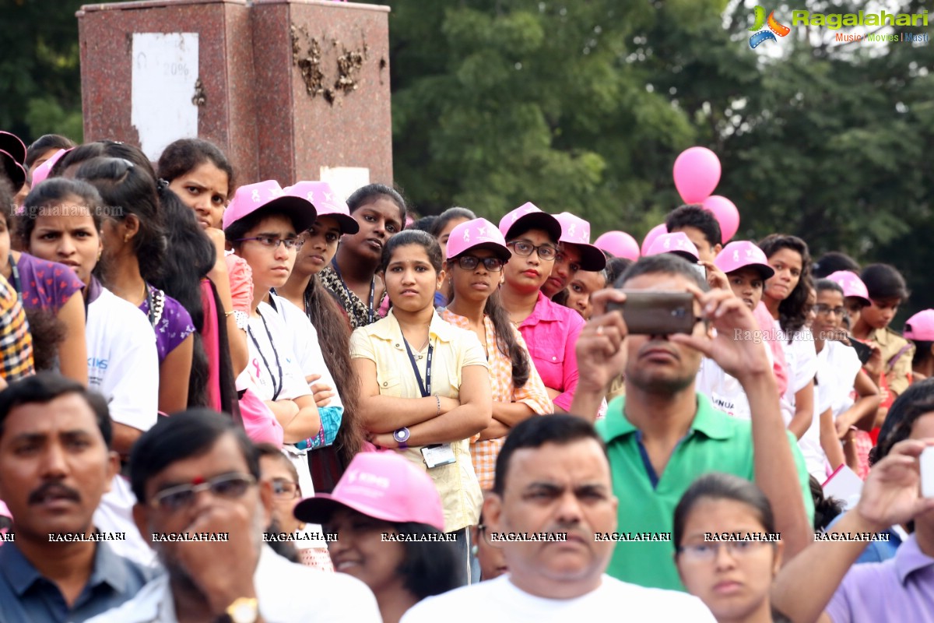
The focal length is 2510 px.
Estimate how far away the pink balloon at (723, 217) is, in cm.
1948.8
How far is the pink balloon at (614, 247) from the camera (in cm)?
1777.2
